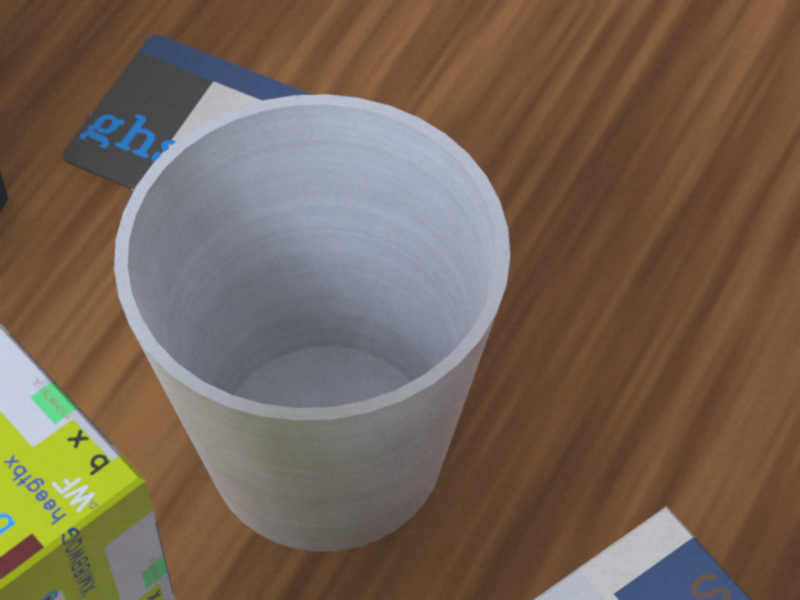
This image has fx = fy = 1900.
1. Camera distance of the spot at pixel 425,193? I need it in centimetres.
Roughly 45.7 centimeters
2. In the actual world, the cup at 315,307 is how far from the spot at pixel 478,268? I need it in centimetres.
Roughly 7.2 centimeters
3. Distance of the spot at pixel 484,391 relative to the spot at pixel 442,345? I need it in centimetres.
Roughly 3.5 centimeters
4. What distance is the cup at 315,307 from the camera at? I need it in centimetres.
Roughly 50.3 centimeters
